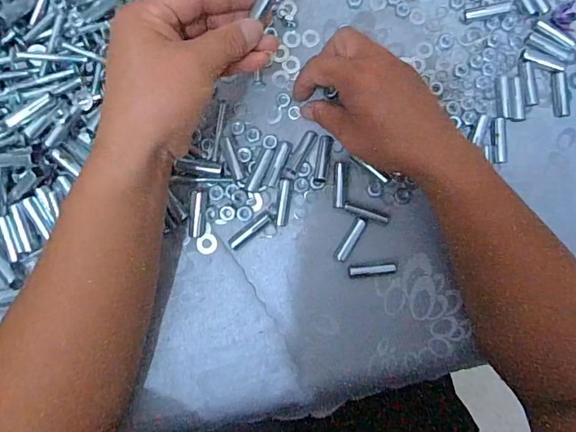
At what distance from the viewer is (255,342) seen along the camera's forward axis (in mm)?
368

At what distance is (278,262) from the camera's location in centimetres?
37.1

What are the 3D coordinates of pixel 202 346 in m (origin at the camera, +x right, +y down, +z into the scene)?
(-0.069, 0.106, 0.371)

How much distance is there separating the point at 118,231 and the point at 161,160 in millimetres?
51

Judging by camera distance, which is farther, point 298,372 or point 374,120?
point 298,372

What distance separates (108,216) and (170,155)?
0.053m

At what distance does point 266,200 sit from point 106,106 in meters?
0.151

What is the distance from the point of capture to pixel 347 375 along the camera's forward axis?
36.9 cm

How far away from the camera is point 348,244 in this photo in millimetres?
363

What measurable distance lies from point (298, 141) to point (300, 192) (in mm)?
45

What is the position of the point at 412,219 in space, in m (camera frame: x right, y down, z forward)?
(0.108, 0.003, 0.369)

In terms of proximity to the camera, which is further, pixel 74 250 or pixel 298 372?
pixel 298 372

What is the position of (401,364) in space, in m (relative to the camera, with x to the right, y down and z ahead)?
(0.096, 0.124, 0.367)

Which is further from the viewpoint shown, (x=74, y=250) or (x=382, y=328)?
(x=382, y=328)

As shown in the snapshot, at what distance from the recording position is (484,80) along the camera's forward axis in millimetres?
374

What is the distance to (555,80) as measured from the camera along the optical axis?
1.211 ft

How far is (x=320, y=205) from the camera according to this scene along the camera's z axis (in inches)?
14.57

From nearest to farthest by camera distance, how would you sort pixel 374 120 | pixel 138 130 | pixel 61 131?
pixel 138 130
pixel 374 120
pixel 61 131

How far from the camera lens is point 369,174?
0.373m

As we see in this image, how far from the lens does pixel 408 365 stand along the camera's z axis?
0.368m

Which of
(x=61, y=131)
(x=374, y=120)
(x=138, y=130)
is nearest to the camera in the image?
(x=138, y=130)

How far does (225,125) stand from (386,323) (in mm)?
217

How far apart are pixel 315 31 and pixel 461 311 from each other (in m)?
0.276
